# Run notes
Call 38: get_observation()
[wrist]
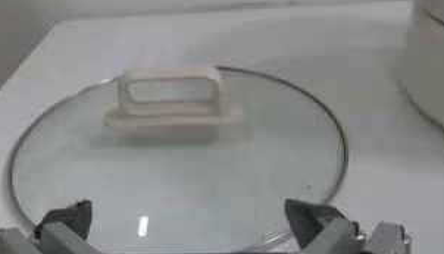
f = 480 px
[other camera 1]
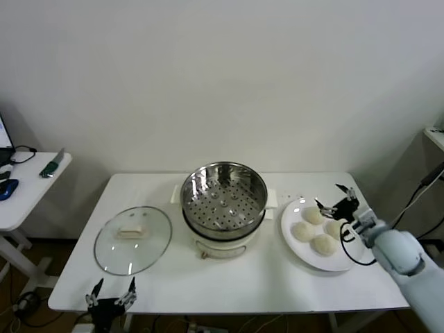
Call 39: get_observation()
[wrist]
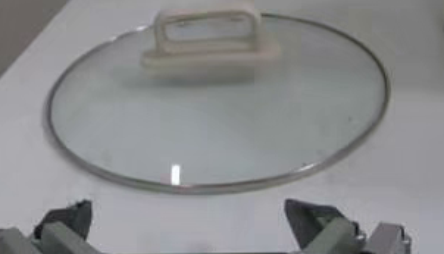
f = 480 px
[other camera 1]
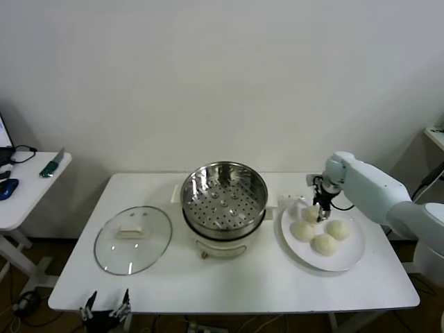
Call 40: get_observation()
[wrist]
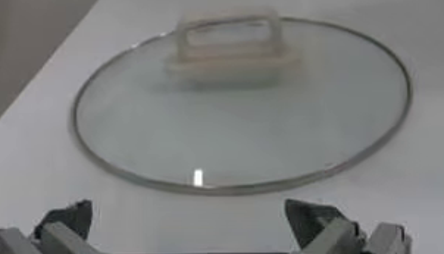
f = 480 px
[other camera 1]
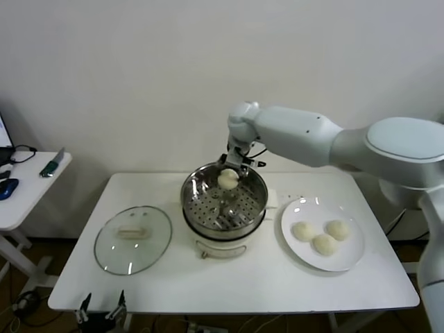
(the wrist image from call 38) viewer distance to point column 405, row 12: 66.7cm.
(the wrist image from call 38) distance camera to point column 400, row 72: 48.6cm.
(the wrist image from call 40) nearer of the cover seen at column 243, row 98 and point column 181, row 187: Point column 181, row 187.
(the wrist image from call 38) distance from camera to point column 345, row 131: 43.2cm.
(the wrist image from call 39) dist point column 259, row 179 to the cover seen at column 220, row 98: 10.6cm.
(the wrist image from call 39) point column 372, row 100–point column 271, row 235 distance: 15.5cm.
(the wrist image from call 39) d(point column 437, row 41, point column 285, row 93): 16.3cm.
